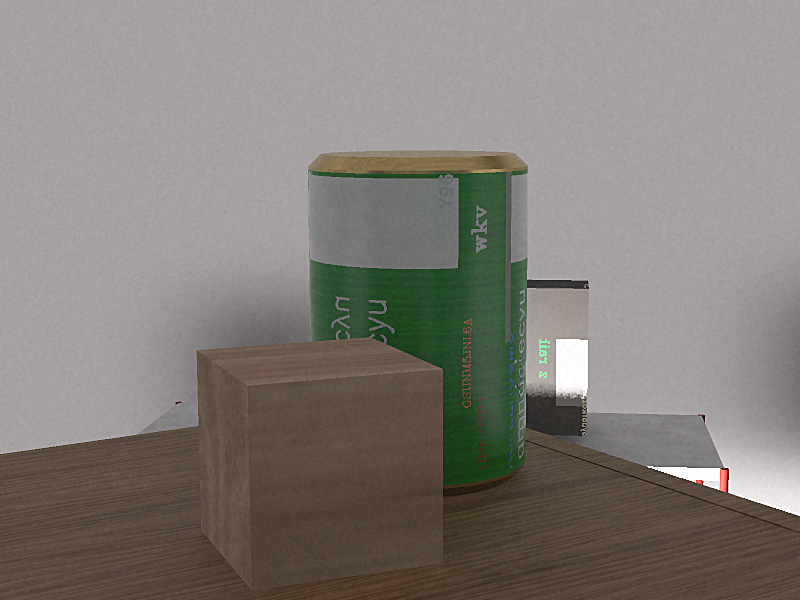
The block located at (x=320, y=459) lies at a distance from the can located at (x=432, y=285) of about nine centimetres.
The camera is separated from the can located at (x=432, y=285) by forty-two centimetres.
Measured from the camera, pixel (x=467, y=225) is forty-two centimetres away.
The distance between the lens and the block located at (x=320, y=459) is thirty-five centimetres.
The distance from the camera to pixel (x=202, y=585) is thirty-five centimetres.
